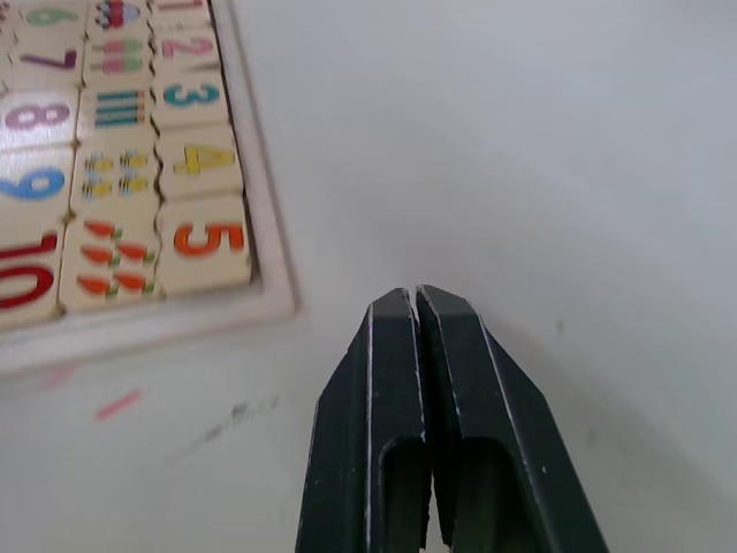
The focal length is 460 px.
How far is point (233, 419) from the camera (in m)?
0.116
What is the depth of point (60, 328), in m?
0.123
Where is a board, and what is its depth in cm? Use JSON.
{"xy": [142, 230], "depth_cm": 14.2}
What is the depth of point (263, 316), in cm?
13.3
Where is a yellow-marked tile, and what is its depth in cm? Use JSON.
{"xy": [190, 100], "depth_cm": 17.9}
